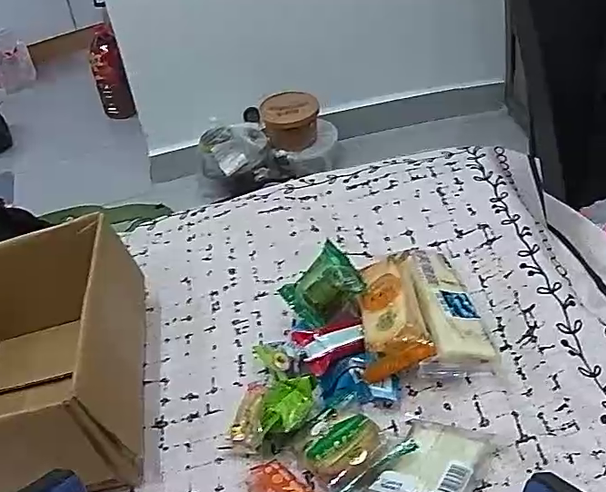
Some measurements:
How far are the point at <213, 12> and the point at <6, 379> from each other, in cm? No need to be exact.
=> Straight line: 115 cm.
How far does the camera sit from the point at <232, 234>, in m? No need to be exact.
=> About 0.63 m.
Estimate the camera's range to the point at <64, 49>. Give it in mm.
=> The depth is 2563 mm.
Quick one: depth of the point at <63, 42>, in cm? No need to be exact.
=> The depth is 255 cm.
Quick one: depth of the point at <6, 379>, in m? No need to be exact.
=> Depth: 0.54 m.
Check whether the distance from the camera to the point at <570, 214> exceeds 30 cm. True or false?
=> True
